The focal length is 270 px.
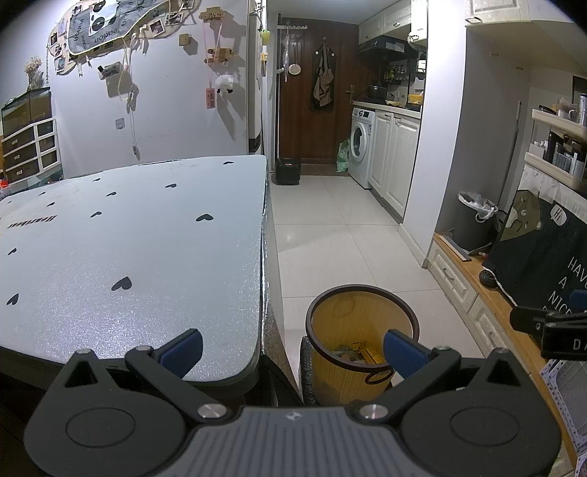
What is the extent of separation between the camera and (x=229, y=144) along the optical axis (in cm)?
120.3

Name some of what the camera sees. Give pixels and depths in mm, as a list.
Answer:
- washing machine [361, 146]: 2584 mm
- bin [352, 315]: 701 mm

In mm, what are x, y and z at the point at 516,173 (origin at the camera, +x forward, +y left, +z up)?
(1081, -1251, 529)

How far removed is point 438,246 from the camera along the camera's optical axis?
144.1 centimetres

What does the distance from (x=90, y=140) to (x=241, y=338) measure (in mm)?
1546

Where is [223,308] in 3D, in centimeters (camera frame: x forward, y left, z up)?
(25.0, 6.5, -3.8)

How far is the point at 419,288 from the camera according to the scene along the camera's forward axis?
1456mm

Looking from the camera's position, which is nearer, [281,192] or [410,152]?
[410,152]

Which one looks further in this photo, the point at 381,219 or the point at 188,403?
the point at 381,219

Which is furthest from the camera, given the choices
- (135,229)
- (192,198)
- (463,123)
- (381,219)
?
(381,219)

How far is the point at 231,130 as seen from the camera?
116.4cm

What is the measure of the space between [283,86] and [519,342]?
3249 mm

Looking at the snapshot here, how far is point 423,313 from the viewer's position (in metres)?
1.293

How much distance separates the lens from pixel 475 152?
3.755 ft

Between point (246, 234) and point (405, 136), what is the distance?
1892 millimetres

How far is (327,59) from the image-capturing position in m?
2.547

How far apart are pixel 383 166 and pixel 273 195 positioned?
1.047 metres

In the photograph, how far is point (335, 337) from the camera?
0.726 meters
